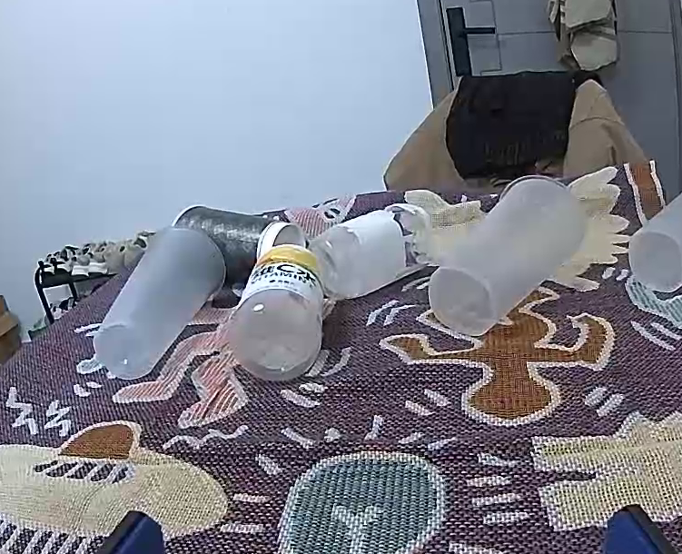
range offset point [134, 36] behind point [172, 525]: 1.63 metres.
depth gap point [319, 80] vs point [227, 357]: 1.42 metres.
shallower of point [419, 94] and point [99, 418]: Point [99, 418].
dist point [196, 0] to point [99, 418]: 1.85 metres.
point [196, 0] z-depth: 1.81 metres.
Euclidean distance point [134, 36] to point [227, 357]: 1.89 metres.
